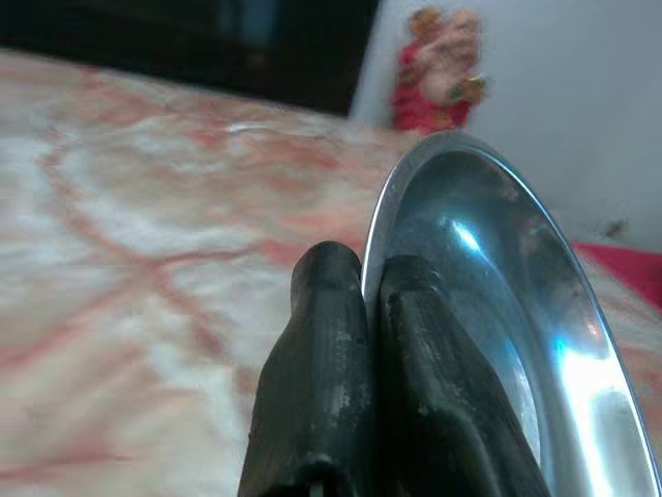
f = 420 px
[request] So how far away from us is the steel bowl seen at column 497, row 312 in this picture? Round it. (Use unknown if it's out of view.)
[reply] 19cm
[request] If I'm looking through this camera, how far away is the spot at pixel column 29, row 127? Round it.
[reply] 44cm
[request] depth of the spot at pixel column 43, row 204
Round it.
[reply] 34cm
[request] camera to the table seen at column 125, row 238 distance pls
Round it. (Use unknown if it's out of view.)
[reply] 33cm
